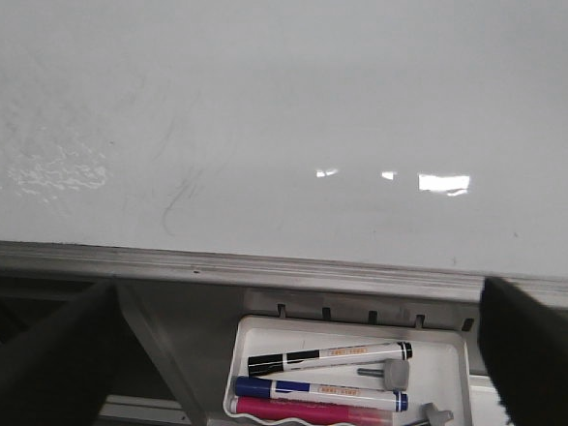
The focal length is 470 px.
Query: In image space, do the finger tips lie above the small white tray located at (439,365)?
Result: Yes.
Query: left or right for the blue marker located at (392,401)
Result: Should be right.
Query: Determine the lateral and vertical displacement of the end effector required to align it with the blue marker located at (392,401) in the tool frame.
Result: You'd move 7.4 centimetres right and 22.6 centimetres down.
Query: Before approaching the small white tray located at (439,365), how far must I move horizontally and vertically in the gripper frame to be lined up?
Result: It's 11.8 centimetres right and 21.3 centimetres down.
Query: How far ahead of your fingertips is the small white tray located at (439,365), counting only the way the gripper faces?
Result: 22.1 centimetres or so.
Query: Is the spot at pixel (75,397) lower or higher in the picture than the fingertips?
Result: The spot at pixel (75,397) is lower in the picture.
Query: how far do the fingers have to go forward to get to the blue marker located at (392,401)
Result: I'd say 19.6 centimetres.
